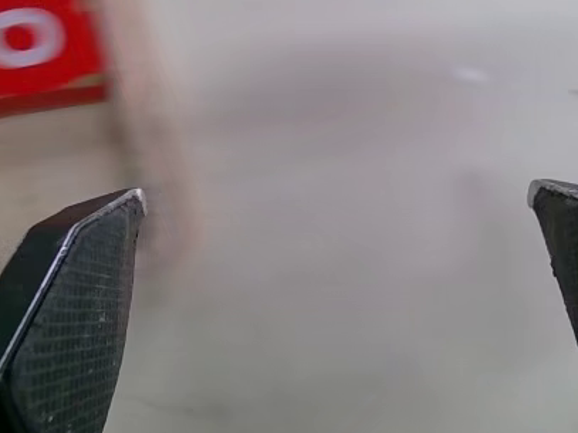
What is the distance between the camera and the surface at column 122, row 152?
About 118 mm.

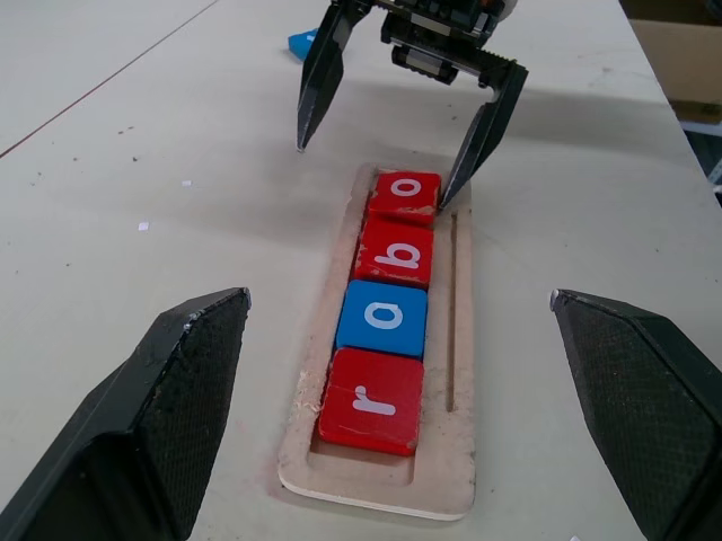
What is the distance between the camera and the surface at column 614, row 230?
About 223 mm.

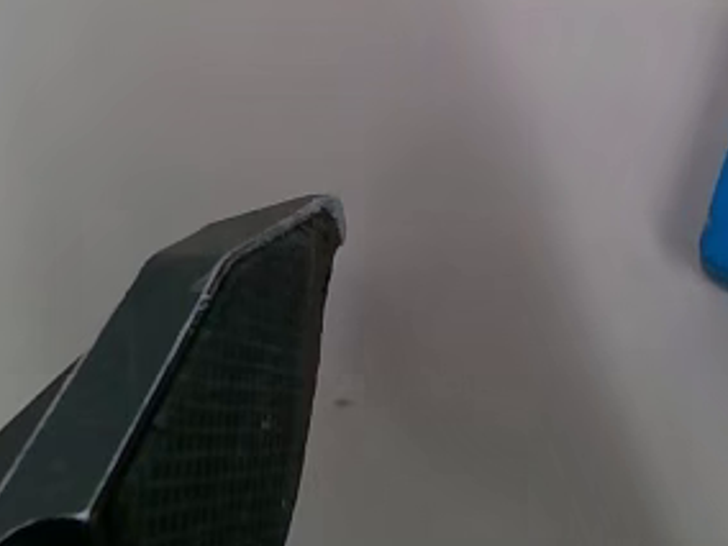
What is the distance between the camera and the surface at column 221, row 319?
About 75 mm.

